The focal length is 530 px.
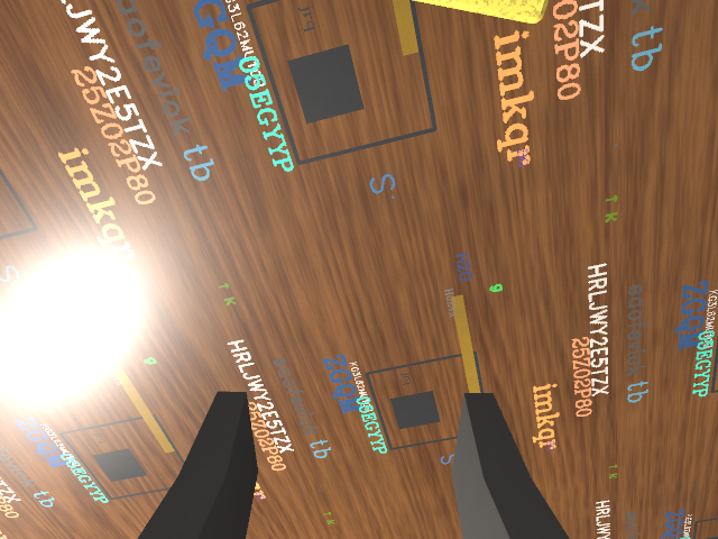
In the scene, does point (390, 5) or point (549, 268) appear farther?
point (549, 268)

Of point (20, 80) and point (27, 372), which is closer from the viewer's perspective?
point (20, 80)

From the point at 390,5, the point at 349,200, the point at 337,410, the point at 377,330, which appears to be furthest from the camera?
the point at 337,410

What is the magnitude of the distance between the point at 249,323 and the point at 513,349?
0.15 m

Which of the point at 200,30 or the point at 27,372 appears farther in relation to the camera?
the point at 27,372

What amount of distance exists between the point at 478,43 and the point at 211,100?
11.3cm

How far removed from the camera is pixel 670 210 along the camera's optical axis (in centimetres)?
25.1

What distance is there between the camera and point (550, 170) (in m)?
0.24

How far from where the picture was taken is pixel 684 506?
36.6 centimetres

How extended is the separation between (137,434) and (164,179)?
0.17 meters

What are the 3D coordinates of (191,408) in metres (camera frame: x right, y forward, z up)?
(-0.100, 0.314, -0.083)

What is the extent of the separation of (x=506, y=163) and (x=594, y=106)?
4.2 centimetres

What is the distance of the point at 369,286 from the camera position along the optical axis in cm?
27.1

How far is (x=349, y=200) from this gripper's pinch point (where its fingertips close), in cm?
16.1

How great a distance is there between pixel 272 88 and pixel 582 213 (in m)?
0.15

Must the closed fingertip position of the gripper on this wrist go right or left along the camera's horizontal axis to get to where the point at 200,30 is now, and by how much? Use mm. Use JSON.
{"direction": "left", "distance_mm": 62}

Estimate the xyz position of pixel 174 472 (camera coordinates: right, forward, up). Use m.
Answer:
(-0.120, 0.343, -0.132)

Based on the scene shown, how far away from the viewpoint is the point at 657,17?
0.682ft

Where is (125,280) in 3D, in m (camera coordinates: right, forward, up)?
(-0.119, 0.268, -0.005)

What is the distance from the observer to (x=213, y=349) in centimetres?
29.2

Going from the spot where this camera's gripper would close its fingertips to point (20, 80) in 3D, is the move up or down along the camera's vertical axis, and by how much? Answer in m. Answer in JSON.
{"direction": "up", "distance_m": 0.109}

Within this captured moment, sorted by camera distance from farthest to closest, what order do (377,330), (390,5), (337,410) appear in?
(337,410)
(377,330)
(390,5)

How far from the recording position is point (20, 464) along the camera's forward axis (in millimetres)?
338

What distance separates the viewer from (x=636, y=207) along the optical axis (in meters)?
0.25

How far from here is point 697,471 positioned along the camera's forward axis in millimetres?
347

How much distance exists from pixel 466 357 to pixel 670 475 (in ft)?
0.58

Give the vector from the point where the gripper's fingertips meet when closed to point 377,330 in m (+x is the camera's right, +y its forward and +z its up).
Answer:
(0.011, 0.187, -0.002)
